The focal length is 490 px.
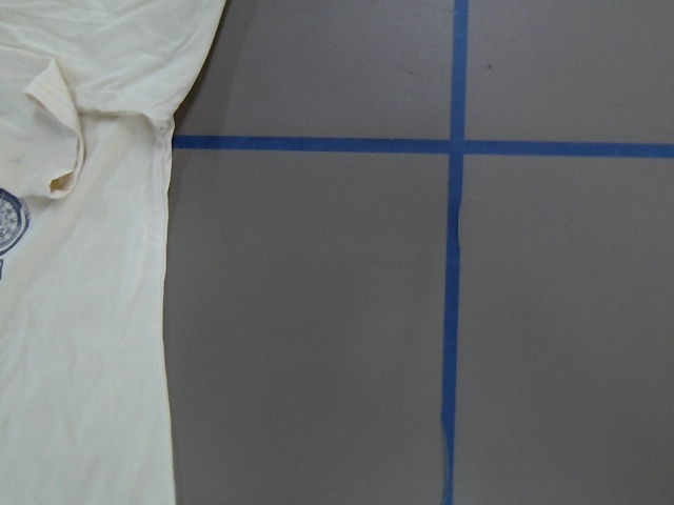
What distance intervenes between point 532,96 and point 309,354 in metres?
0.237

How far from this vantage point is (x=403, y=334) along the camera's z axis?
340 mm

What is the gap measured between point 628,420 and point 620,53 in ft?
0.826

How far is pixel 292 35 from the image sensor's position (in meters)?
0.346

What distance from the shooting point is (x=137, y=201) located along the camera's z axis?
34.8 centimetres

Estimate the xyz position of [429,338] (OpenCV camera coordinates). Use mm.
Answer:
(63, 61, 339)

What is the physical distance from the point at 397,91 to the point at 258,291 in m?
0.172

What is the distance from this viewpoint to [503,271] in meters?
0.336

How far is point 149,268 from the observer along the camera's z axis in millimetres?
348

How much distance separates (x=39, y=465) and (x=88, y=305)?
0.121 m

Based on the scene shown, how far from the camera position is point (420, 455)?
33.8 cm

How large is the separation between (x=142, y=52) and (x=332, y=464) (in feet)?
1.052

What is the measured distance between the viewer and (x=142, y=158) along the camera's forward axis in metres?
0.348

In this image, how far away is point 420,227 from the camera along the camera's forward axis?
0.340 meters

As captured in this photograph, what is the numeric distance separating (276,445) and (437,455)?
11.3cm

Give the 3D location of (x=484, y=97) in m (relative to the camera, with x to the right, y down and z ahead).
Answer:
(0.102, -0.107, 0.338)

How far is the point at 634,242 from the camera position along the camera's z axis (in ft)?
1.088

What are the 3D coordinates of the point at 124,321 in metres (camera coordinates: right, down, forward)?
(-0.153, 0.050, 0.348)
